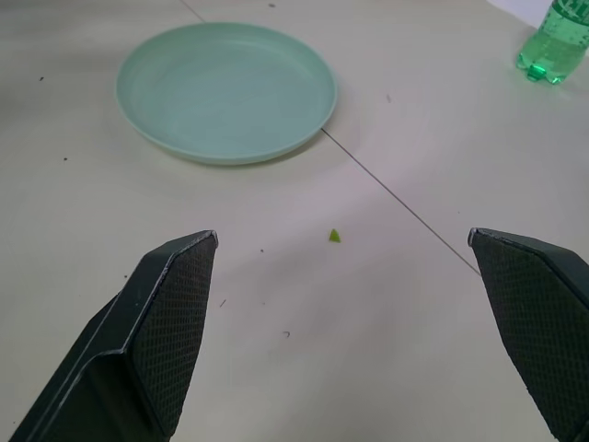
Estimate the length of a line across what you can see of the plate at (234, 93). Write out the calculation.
Actual span ≈ 20.2 cm
Edges: (116, 93), (336, 93)
Span in pixels = 336 − 116 = 220 px
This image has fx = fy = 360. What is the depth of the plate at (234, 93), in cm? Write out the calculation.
Depth = focal length × actual span ÷ span in pixels = 360 × 20.2 ÷ 220 = 33.1 cm
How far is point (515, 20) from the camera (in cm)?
55.6
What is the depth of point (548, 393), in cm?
7.2
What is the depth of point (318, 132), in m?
0.34
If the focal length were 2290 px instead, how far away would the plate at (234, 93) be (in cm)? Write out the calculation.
Depth = focal length × actual span ÷ span in pixels = 2290 × 20.2 ÷ 220 = 210.3 cm
